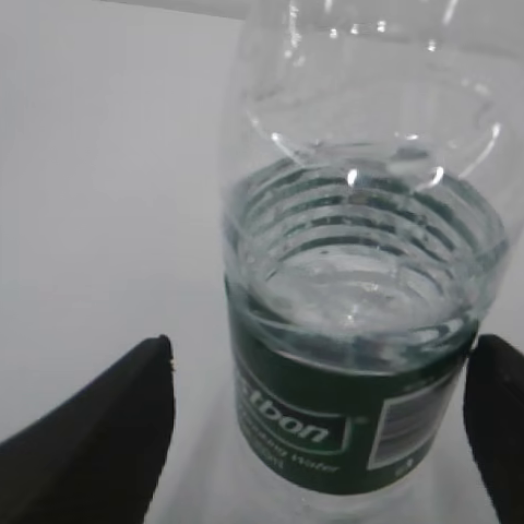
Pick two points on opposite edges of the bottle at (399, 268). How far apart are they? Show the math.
True span ≈ 12.1 cm
Opposite edges: (224, 244), (500, 283)
Apparent span = sqrt((500 - 224)^2 + (283 - 244)^2) = 279 px
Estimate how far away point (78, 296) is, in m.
0.211
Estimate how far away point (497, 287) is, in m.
0.226
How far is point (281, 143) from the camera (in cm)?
30.6
